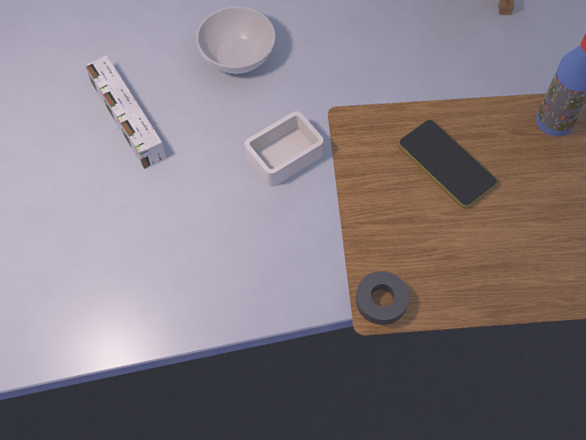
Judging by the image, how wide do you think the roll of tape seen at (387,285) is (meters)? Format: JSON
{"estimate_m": 0.07}
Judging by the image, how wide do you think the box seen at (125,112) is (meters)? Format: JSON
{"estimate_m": 0.04}
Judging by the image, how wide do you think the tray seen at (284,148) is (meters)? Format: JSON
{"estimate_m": 0.11}
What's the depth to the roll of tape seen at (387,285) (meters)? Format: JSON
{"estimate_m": 1.10}
